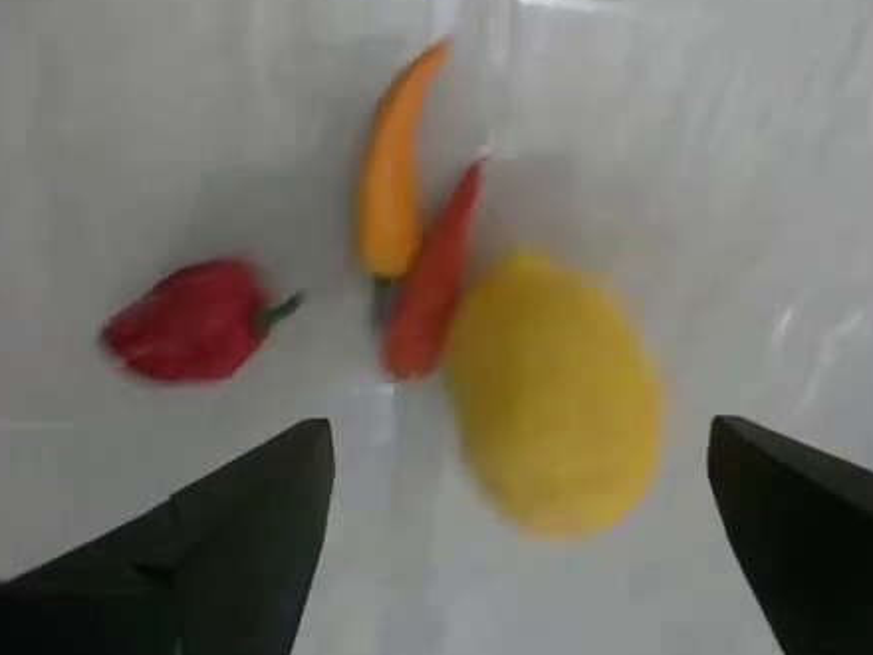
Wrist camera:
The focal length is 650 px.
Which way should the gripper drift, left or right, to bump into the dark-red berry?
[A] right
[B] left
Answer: B
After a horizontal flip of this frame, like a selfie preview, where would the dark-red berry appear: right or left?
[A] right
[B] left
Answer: A
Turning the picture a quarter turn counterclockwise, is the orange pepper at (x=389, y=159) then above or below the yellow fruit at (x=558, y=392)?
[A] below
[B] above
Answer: A
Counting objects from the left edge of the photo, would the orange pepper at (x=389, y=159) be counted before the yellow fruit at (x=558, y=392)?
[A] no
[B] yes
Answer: B
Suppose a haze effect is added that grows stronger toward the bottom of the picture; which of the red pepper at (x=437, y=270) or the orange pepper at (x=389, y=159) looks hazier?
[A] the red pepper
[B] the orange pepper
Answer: A
